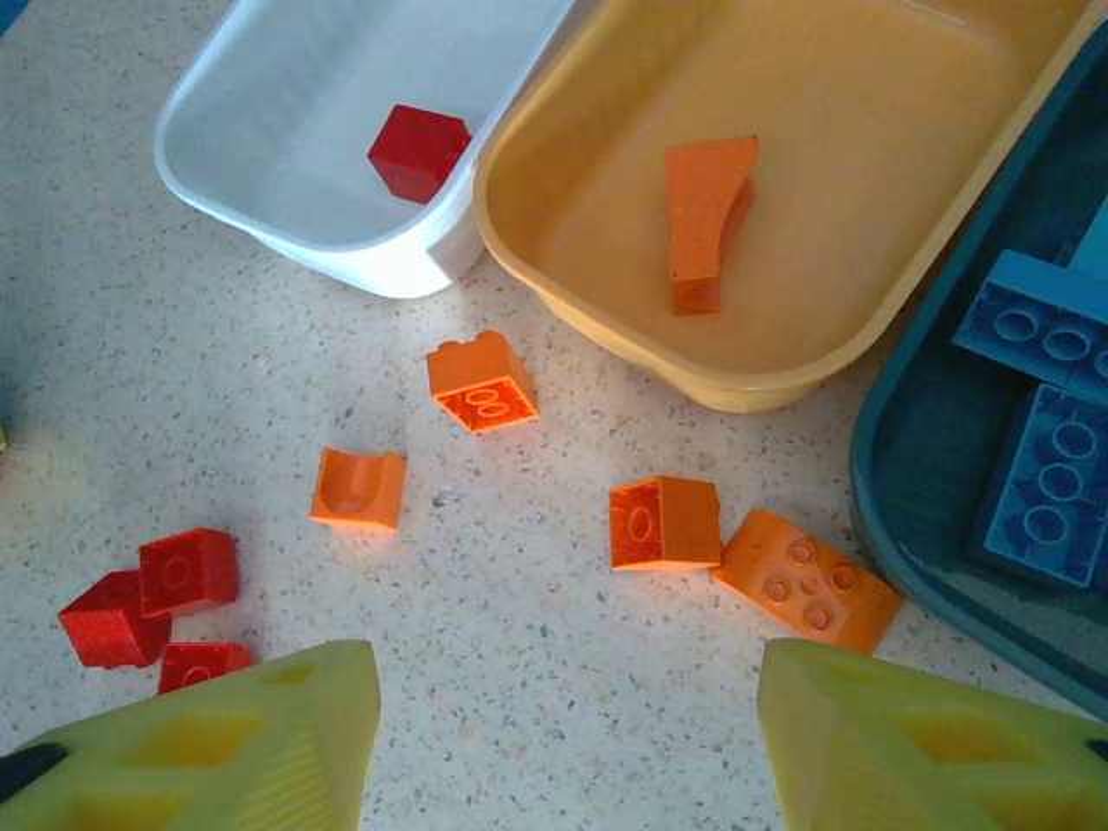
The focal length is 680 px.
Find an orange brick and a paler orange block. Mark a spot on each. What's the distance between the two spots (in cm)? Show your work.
Orange brick: pixel (833, 601), depth ≈ 23.5 cm
Paler orange block: pixel (710, 186), depth ≈ 27.4 cm
Difference in the image plane ≈ 16.2 cm
Depth difference = 27.4 - 23.5 = 3.9 cm
Total distance = √(difference in the image plane² + depth difference²) = √(16.2² + 3.9²) = 16.7 cm
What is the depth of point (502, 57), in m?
0.359
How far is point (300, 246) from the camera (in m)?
0.270
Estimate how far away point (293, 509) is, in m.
0.309
